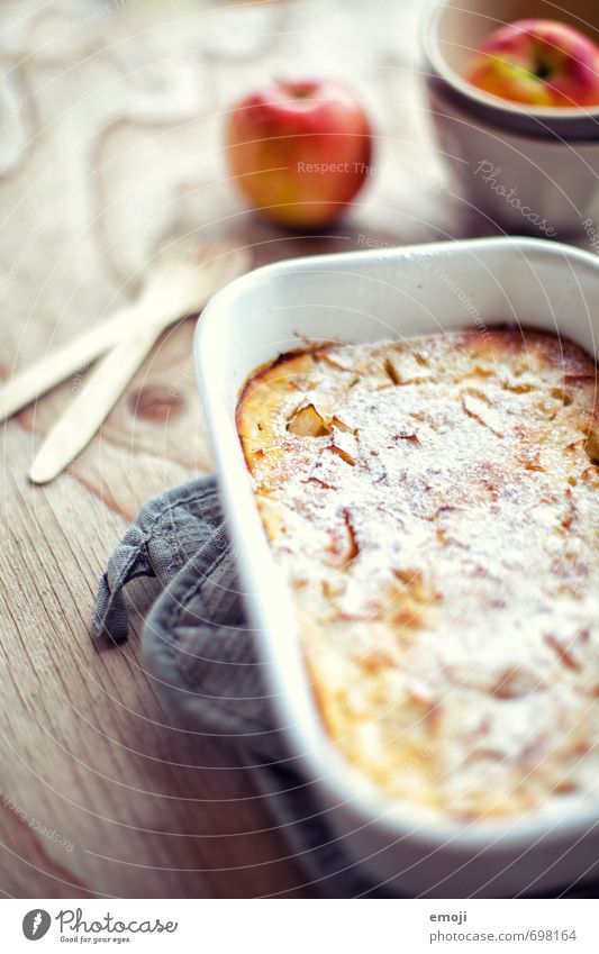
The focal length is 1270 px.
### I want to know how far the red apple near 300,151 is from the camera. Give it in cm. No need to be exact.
61 centimeters

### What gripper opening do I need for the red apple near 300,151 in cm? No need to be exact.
7 centimeters

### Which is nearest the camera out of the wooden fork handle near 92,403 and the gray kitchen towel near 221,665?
the gray kitchen towel

